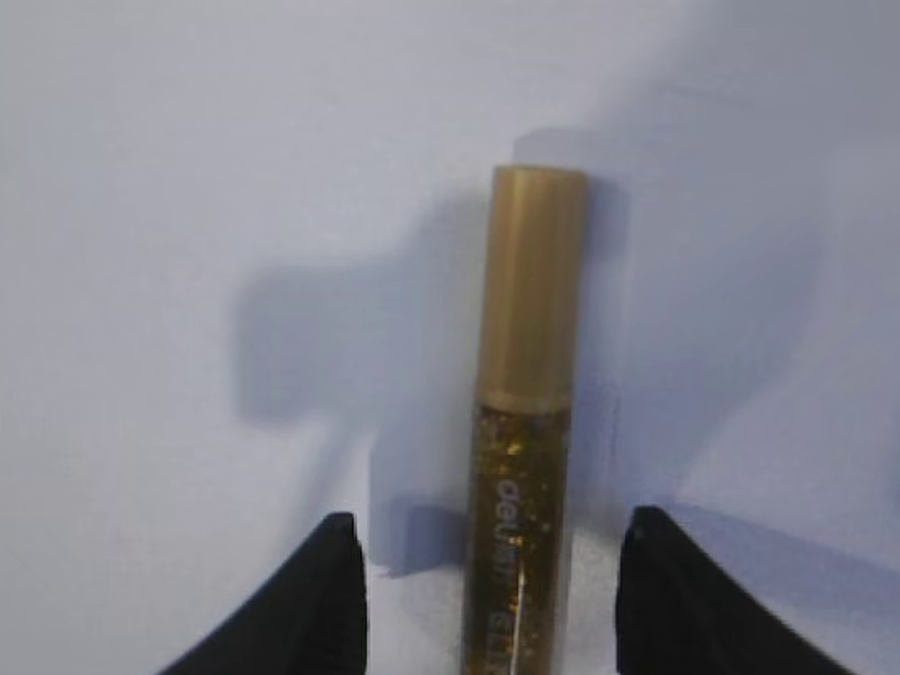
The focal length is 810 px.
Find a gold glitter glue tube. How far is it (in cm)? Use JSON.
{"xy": [522, 415], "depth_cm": 10.9}
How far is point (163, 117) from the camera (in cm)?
12.3
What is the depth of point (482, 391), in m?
0.112
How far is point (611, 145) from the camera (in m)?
0.113
